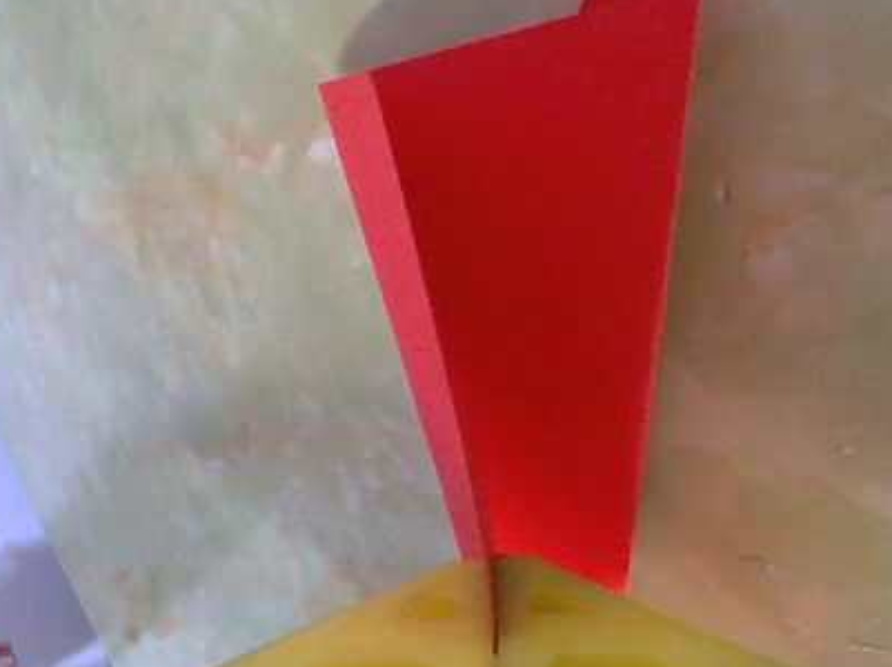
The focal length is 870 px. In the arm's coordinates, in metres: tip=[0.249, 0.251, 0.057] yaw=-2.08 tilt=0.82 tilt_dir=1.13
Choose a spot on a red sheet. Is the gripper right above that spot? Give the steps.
Red sheet: pixel (539, 307)
Where the gripper would land: (728, 418)
Gap right in the image ~ -0.017 m
Gap up in the image ~ 0.019 m
Image right, in the arm's axes = (cos(yaw), sin(yaw)) = (cos(-2.08), sin(-2.08)) = (-0.487, -0.873)
Image up, in the arm's axes = (-sin(yaw), cos(yaw)) = (0.873, -0.487)
Move = gap right * image right + gap up * image up = -0.017 * (-0.487, -0.873) + 0.019 * (0.873, -0.487) = (0.025, 0.006) m
Target = tip + move = (0.249, 0.251) + (0.025, 0.006) = (0.274, 0.257) m
Distance to move = sqrt(0.025**2 + 0.006**2) = 0.026 m
Lined up (within 0.02 m)? 0.026 >= 0.02, so no
